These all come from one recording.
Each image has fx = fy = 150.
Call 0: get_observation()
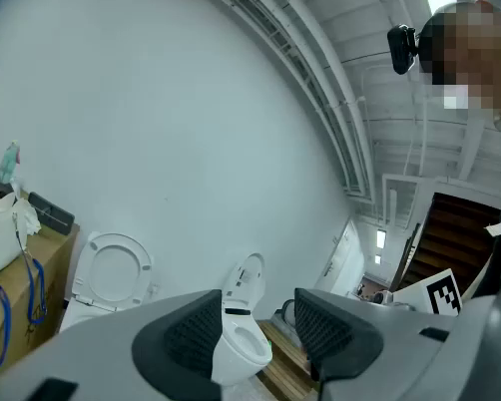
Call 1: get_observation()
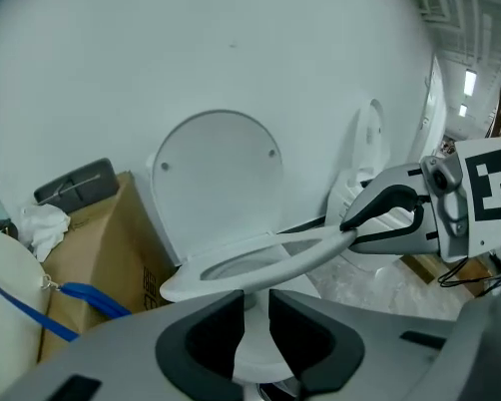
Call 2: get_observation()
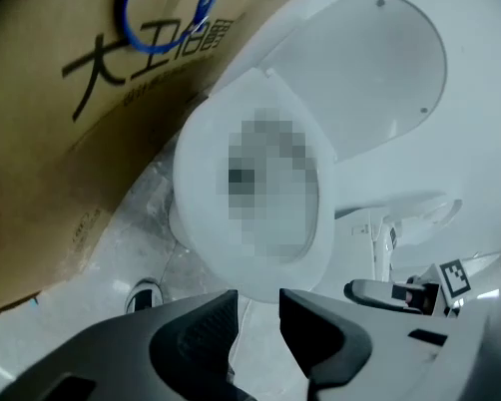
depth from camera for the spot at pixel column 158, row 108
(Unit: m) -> About 0.29 metres
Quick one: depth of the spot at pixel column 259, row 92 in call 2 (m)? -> About 0.26 metres
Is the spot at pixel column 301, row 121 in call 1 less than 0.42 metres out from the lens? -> No
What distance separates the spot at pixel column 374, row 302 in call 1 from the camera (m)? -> About 0.64 metres
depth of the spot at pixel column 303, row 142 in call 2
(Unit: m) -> About 0.35 metres
